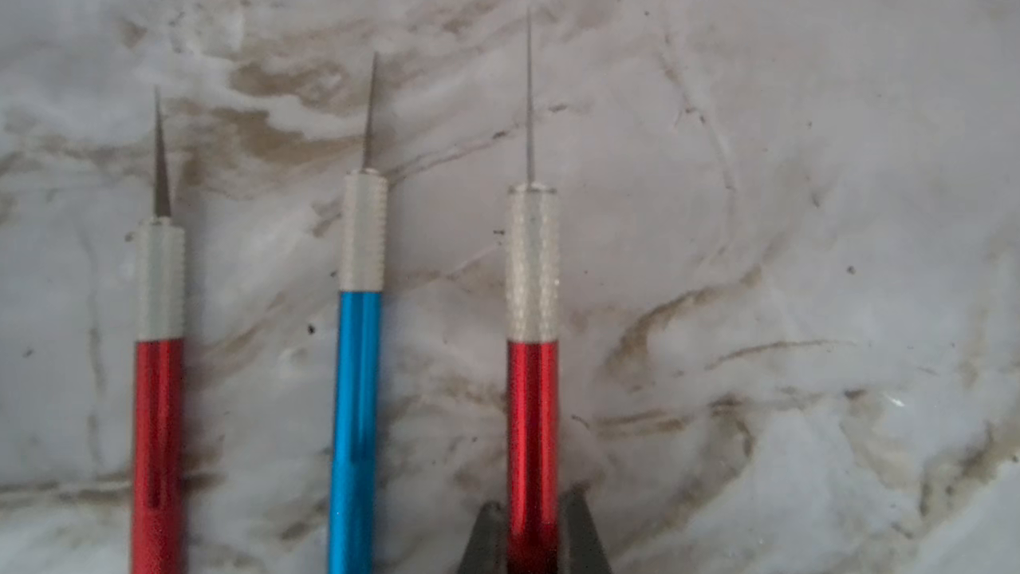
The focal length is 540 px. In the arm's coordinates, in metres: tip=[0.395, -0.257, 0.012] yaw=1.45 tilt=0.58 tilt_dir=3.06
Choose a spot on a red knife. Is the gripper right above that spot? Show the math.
Red knife: at (532, 406)
Going straight down, the gripper lands at: (523, 529)
Gap right in the image ≈ 0.001 m
Gap up in the image ≈ 0.021 m
Image right, in the arm's axes = (cos(yaw), sin(yaw)) = (cos(1.45), sin(1.45)) = (0.121, 0.993)
Image up, in the arm's axes = (-sin(yaw), cos(yaw)) = (-0.993, 0.121)
Move = gap right × image right + gap up × image up = 0.001 × (0.121, 0.993) + 0.021 × (-0.993, 0.121) = (-0.021, 0.004) m
New position = tip + move = (0.395, -0.257) + (-0.021, 0.004) = (0.374, -0.253) m
Distance to move = √((-0.021)² + 0.004²) = 0.021 m
Lined up (within 0.02 m)? 0.021 ≥ 0.02, so no
